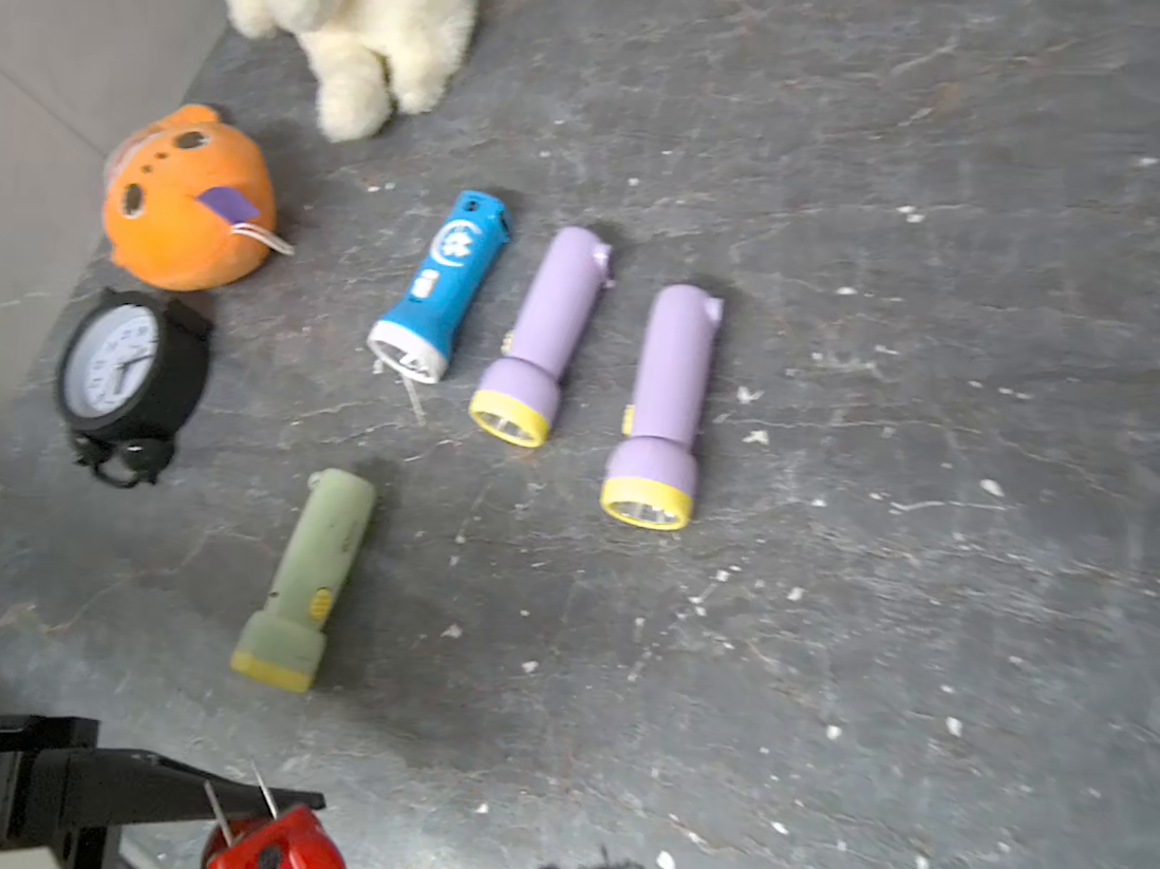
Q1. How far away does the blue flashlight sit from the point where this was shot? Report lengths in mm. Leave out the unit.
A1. 423

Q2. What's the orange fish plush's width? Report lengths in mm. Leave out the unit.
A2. 110

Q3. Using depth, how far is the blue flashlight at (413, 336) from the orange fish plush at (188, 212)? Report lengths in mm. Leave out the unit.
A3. 185

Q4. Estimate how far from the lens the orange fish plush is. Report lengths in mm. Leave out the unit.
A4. 468

